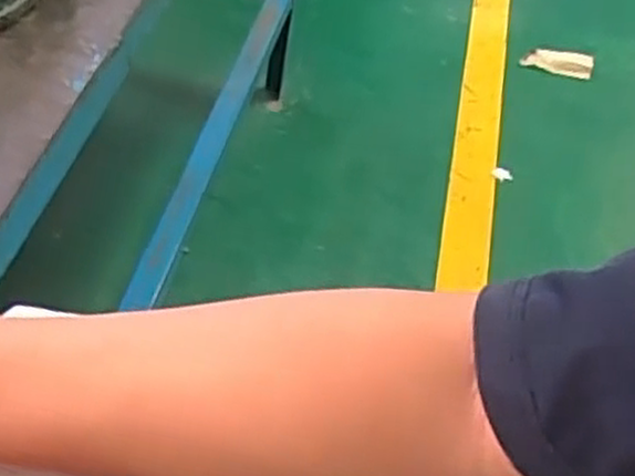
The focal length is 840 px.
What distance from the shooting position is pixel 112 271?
4.430ft

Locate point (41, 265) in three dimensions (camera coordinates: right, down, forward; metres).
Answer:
(-0.434, 0.043, 1.288)

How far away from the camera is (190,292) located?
1294 millimetres

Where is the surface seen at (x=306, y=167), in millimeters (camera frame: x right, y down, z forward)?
(-22, -128, 1553)

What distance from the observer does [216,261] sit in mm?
1358

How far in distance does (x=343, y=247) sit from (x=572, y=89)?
2.456 feet

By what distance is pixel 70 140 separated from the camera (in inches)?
21.79

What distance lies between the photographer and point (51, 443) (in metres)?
0.311

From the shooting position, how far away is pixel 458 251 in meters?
1.491

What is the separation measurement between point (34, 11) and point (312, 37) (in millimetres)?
1284

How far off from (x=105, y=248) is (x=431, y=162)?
2.167ft

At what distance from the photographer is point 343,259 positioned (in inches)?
57.37

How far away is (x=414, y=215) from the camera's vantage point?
1.554 metres

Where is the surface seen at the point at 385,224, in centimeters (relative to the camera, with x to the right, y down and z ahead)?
(11.9, -2.3, 152.7)

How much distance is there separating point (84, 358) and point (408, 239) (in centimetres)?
121.3

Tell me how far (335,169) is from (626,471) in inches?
50.13

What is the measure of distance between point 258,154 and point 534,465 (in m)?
1.215

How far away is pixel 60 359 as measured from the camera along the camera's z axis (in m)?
0.324
